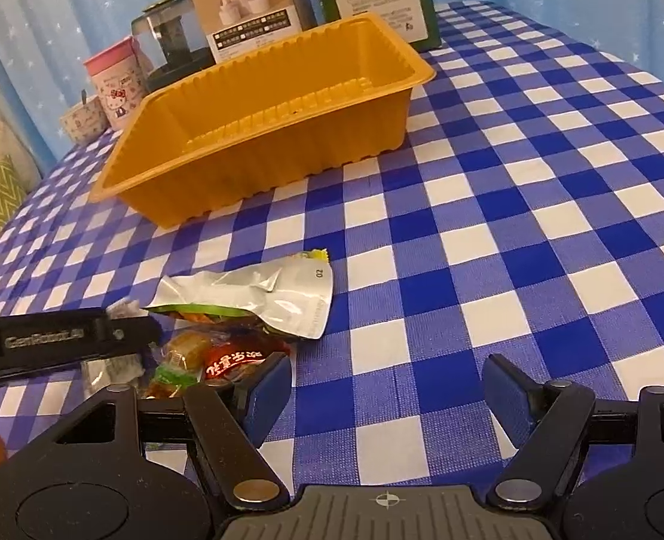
[INFO] the spot at pixel x=115, y=275 range from camera: 33.3 cm
[INFO] the spot at pixel x=490, y=380 distance from viewpoint: 11.7 cm
[INFO] the spot at pixel x=264, y=289 range from camera: 23.8 cm
